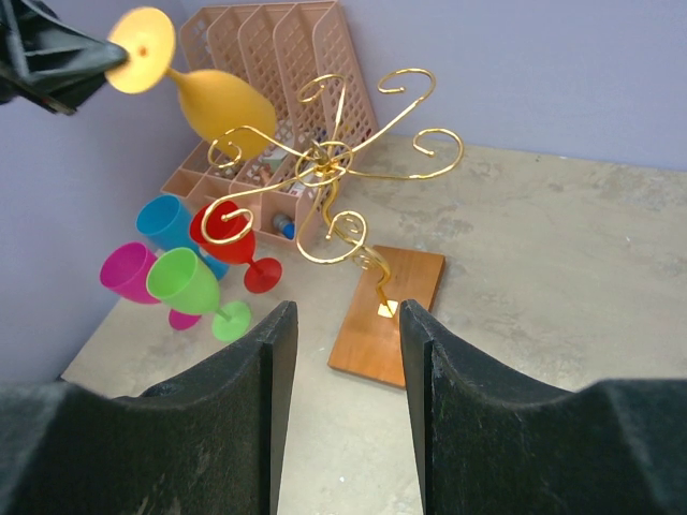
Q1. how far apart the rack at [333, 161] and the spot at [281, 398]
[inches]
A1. Approximately 11.9 in

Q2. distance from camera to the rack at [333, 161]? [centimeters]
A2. Approximately 38.7 cm

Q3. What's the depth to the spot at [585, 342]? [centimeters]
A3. Approximately 54.0 cm

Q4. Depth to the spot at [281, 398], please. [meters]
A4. Approximately 0.113 m

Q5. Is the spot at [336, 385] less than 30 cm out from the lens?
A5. No

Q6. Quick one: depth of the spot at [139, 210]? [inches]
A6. Approximately 34.3 in

